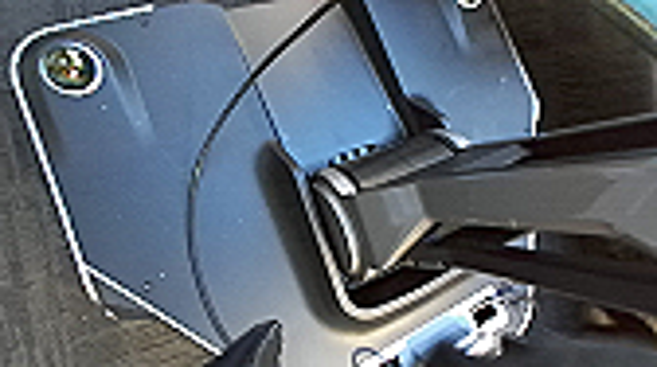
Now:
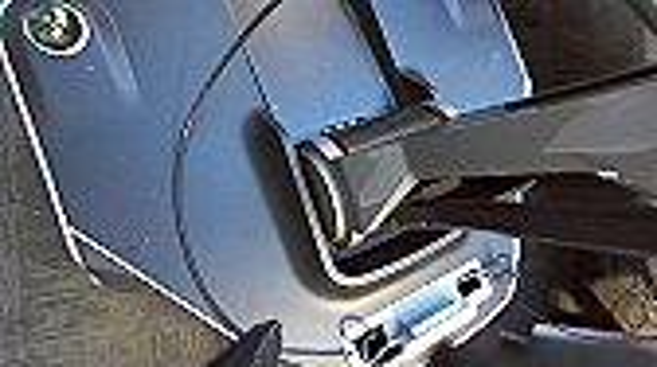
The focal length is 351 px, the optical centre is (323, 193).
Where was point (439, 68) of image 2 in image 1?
[448, 94]
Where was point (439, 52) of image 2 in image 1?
[446, 81]
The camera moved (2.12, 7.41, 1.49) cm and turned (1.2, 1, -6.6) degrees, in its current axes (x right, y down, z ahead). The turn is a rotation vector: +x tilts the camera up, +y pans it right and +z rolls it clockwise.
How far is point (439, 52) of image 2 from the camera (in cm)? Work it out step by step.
In image 1: (446, 81)
Lens distortion: small
Corrected for the turn = (446, 81) rotated by (-1.2, -1, 6.6) degrees = (450, 104)
Parallax in y = 104 − 52 = 52 px
Pixels from centre = 104 − 193 = -89 px
Depth = (focal length × move down − pixels from centre × move ahead) ÷ parallax = (351 × 7.41 − (-89) × 1.49) ÷ 52 = (2600.91 − (-132.61)) ÷ 52 = 2733.52 ÷ 52 = 52.6 cm
